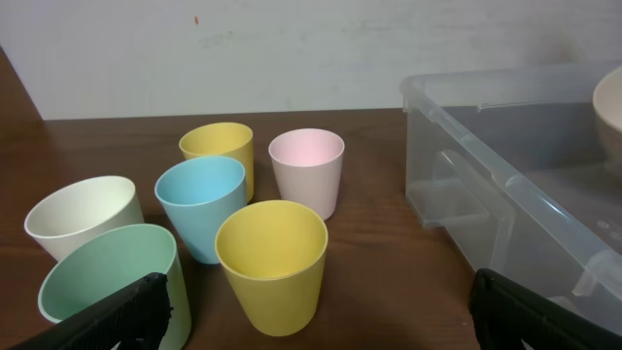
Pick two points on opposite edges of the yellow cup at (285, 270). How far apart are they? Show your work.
True span ≈ 9.6 cm
Opposite edges: (253, 205), (310, 319)
Span in pixels = √((310 − 253)² + (319 − 205)²) = 127 px
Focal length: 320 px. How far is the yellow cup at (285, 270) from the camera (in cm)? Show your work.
Depth = focal length × true span ÷ span in pixels = 320 × 9.6 ÷ 127 = 24.2 cm
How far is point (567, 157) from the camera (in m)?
0.388
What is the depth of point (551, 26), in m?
0.510
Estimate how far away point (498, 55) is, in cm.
53.5
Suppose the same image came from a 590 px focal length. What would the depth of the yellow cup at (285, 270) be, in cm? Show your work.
Depth = focal length × true span ÷ span in pixels = 590 × 9.6 ÷ 127 = 44.6 cm
